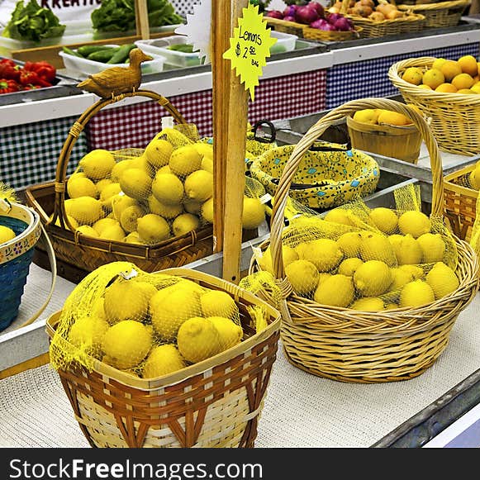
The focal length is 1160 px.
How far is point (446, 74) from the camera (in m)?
3.087
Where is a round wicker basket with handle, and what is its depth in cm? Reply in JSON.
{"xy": [359, 329], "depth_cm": 189.4}
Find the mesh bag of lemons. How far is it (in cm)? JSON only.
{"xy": [366, 257], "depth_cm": 202.8}
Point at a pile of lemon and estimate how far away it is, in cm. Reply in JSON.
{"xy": [147, 193], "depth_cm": 221.2}
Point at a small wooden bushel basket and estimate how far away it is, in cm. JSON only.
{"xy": [182, 392], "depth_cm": 161.2}
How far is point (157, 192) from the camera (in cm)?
217.6
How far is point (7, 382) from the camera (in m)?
1.953
